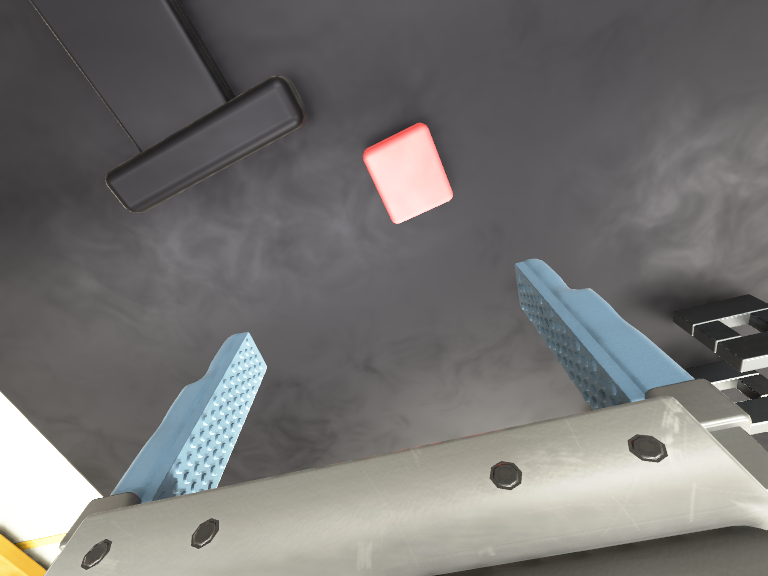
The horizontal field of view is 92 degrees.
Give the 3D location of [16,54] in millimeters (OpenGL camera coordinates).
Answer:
(-299, 190, -302)

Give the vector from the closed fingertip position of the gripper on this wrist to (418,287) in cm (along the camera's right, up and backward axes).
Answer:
(3.8, 1.3, -24.7)

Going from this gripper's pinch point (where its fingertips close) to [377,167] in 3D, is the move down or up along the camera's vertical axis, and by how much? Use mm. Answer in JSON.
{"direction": "up", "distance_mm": 115}

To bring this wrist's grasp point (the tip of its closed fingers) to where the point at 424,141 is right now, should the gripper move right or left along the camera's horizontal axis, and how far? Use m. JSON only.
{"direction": "right", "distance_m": 0.034}

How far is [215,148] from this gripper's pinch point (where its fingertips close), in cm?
23.3

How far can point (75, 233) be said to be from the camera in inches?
14.55

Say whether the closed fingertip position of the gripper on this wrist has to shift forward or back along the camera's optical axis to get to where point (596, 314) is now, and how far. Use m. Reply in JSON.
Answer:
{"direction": "back", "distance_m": 0.051}

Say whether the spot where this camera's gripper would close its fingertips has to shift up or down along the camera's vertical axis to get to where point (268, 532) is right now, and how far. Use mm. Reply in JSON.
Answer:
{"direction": "down", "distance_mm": 26}

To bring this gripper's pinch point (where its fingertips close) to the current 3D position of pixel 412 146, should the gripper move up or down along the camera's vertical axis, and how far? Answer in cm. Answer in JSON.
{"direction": "up", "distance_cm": 13.0}

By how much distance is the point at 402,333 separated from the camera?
0.43 metres

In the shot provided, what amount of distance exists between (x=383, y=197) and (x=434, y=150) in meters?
0.06

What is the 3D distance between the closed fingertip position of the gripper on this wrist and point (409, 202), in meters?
0.20

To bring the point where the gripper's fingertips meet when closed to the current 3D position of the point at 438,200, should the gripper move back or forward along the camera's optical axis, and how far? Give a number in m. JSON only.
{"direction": "forward", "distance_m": 0.175}

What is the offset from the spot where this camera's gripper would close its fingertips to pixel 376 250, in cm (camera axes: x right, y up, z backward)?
(-0.7, 5.1, -22.7)

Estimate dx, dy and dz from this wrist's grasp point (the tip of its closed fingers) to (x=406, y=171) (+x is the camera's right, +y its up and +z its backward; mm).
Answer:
(20, 112, -164)

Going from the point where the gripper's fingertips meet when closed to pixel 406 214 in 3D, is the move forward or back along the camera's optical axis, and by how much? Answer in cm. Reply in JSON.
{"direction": "forward", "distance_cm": 18.0}

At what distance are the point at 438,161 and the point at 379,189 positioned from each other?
5.5cm

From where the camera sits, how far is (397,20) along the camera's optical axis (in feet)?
0.97

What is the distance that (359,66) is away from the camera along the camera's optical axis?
1.012ft

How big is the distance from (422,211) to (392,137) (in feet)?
0.22
